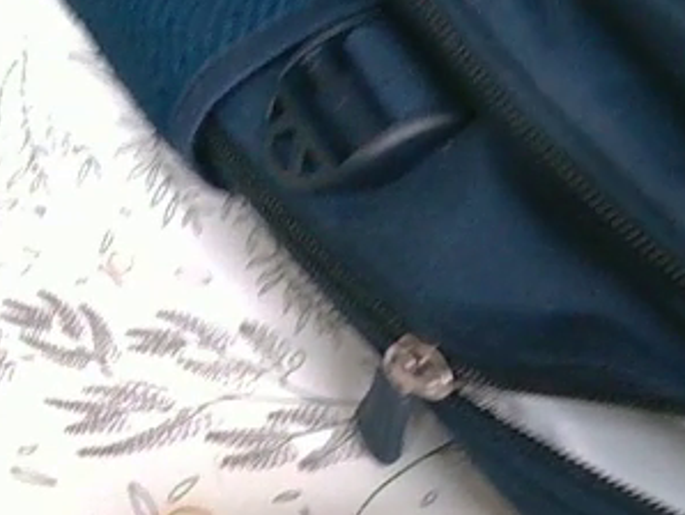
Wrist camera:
I'm trying to tell which is farther from the camera, the spot at (74, 373) or the spot at (610, 33).
A: the spot at (610, 33)
B: the spot at (74, 373)
B
Give me the depth of the pale cloth seen at (24, 396).
A: 19.9 cm
B: 10.1 cm
C: 39.1 cm
A
Check the photo: how much farther is the spot at (479, 412) than the spot at (674, 152)?
A: 1.4 cm
B: 0.8 cm
C: 4.3 cm
D: 2.5 cm
D
I'm wondering how far the spot at (74, 373) is from the pale cloth seen at (24, 396). Give it in cm.
1.1 cm
